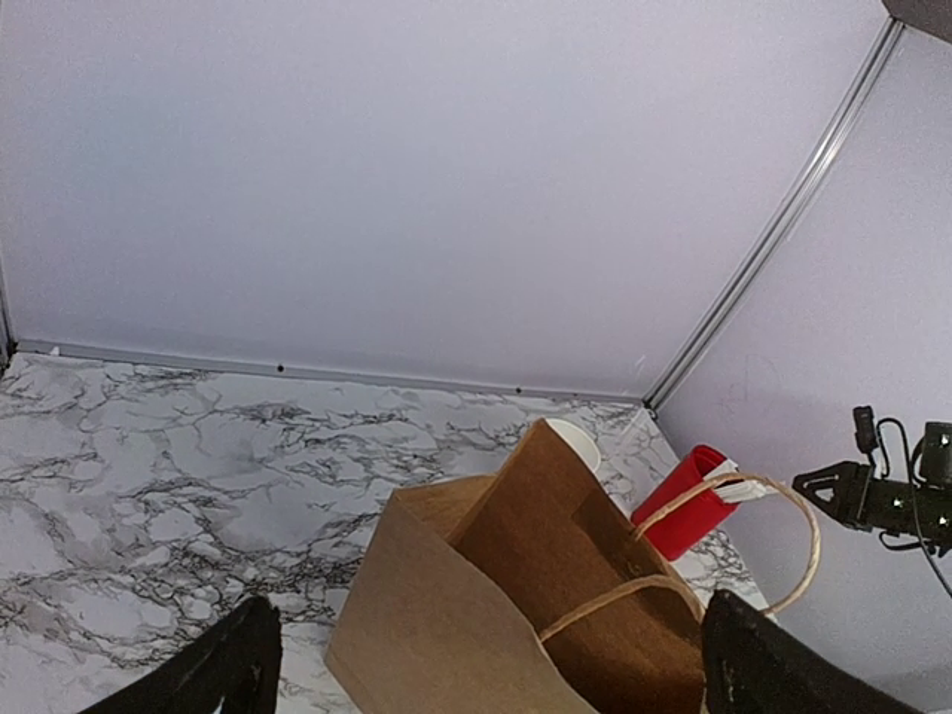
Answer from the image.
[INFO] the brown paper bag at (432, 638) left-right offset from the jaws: Left 3.0 cm.
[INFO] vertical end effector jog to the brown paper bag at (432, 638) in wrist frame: Down 14.6 cm.
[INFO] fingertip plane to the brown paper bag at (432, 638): 9.7 cm.
